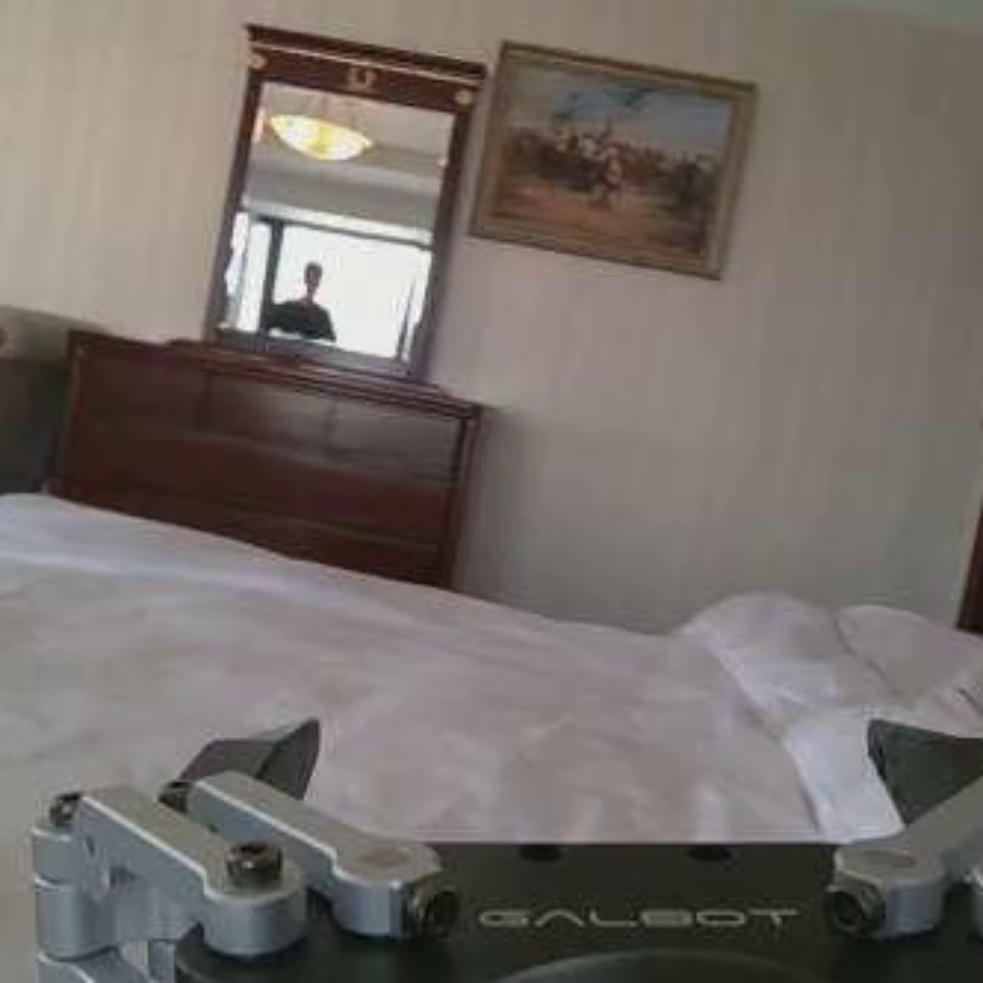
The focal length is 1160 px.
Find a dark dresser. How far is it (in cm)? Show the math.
Location: (276, 453)
Edge pixels: (66, 415), (463, 491)
Size in pixels = sqrt((463 - 66)^2 + (491 - 415)^2) = 404 px
Actual size ≈ 112.2 cm
Distance from the camera = focal length * actual size / size in pixels = 1160 * 112.2 / 404 = 322.2 cm
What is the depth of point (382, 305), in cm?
359.3
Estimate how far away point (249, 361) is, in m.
3.179
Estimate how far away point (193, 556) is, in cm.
147.1
